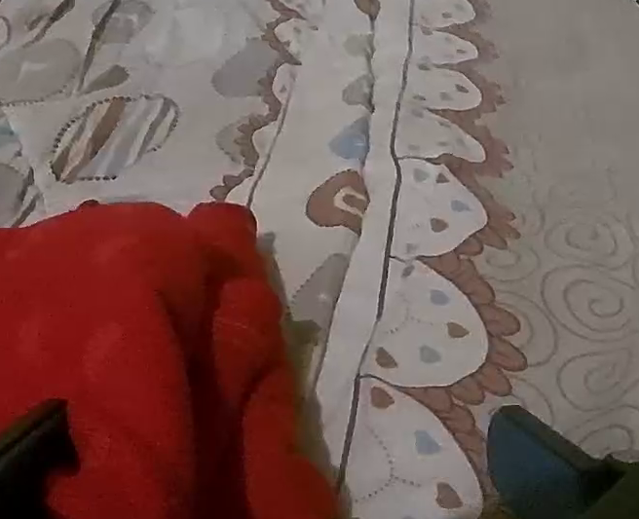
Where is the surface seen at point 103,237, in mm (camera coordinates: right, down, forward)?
(-49, -5, 160)

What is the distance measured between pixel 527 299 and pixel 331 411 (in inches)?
2.36

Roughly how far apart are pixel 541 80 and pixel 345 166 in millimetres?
102

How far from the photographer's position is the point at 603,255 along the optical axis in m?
0.196

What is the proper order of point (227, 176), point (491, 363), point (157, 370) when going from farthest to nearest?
point (227, 176) > point (491, 363) > point (157, 370)

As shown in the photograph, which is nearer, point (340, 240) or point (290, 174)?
point (340, 240)

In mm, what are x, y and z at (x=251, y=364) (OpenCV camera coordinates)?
(-13, 20, 138)

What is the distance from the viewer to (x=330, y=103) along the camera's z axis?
33.6 centimetres

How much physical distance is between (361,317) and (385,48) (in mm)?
208

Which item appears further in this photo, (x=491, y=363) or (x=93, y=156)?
(x=93, y=156)

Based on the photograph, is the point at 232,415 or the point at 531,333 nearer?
the point at 232,415

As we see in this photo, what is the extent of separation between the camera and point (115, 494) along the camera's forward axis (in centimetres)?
10.5

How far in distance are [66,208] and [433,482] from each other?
0.259m

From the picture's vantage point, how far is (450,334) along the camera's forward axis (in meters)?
0.185

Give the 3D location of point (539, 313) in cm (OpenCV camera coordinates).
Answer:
(5.7, 1.4, 18.2)

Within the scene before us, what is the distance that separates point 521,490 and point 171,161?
27.3 centimetres

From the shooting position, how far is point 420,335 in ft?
0.616

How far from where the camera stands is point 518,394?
160 mm

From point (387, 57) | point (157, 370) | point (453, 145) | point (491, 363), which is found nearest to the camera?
point (157, 370)

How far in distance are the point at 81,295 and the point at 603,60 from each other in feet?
0.901

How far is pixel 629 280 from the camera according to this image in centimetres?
18.4

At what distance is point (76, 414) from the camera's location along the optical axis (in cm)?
11.9

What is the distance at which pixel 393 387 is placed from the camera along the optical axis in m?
0.175
